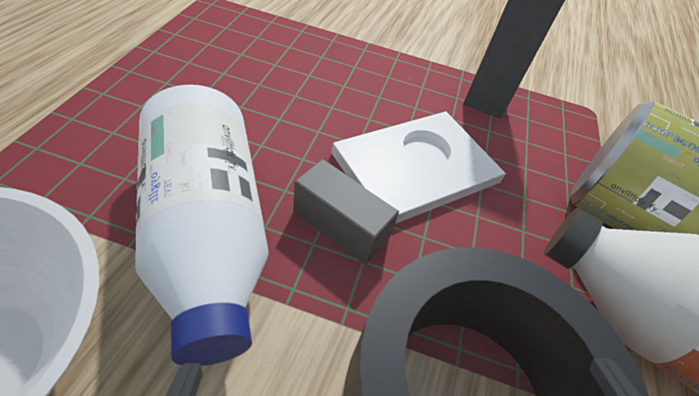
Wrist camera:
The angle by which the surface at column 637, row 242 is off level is 30°.
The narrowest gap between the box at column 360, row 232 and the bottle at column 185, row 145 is 2.0 cm.
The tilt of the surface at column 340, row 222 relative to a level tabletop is 90°.
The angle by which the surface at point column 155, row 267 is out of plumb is 35°.
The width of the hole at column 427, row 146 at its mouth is 3.3 cm.
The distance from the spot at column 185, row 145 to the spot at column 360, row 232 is 9.3 cm.
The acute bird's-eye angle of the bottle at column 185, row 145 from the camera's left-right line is 74°.
